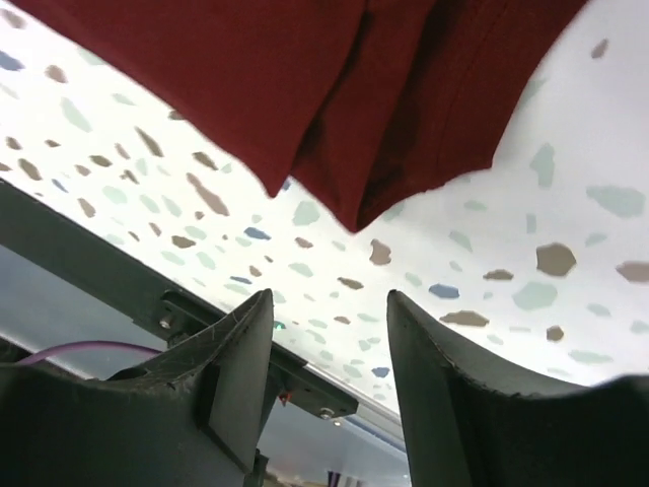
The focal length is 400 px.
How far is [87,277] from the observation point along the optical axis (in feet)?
1.17

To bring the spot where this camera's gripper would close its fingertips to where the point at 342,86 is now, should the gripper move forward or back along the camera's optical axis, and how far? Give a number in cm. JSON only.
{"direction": "back", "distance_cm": 2.0}

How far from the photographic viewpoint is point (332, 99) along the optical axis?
0.438 feet

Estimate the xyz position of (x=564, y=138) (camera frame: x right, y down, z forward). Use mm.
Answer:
(78, -37, 133)

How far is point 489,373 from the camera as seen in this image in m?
0.07

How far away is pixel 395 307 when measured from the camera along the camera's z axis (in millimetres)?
126

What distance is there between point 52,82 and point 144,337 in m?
0.30

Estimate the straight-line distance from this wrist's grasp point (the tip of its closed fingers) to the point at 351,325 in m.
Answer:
0.13

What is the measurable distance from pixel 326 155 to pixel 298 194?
1.90 inches

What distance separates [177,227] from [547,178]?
208 millimetres

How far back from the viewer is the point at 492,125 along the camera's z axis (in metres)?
0.13

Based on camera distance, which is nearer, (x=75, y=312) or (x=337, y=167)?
(x=337, y=167)

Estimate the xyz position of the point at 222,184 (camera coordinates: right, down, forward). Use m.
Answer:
(-0.057, -0.034, 0.208)

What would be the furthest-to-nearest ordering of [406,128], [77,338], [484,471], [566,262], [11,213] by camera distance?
[77,338] > [11,213] > [566,262] > [406,128] > [484,471]

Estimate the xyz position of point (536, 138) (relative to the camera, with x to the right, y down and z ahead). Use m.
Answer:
(0.070, -0.038, 0.136)

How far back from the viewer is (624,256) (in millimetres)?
160

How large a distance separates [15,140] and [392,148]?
0.776 feet

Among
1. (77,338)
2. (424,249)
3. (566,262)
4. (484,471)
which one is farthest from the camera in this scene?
(77,338)

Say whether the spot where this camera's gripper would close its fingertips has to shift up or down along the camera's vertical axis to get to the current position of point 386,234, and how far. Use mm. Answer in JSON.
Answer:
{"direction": "up", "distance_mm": 25}

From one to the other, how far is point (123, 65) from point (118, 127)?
0.06 m

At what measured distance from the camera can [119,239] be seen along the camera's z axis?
29.2cm

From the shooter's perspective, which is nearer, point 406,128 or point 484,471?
point 484,471

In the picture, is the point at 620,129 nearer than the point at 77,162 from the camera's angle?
Yes

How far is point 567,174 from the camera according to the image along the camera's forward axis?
14.2 cm

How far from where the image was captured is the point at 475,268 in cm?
19.3

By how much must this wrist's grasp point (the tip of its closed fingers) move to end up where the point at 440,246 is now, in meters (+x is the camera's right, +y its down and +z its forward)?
(0.053, -0.020, 0.040)

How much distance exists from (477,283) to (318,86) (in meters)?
0.13
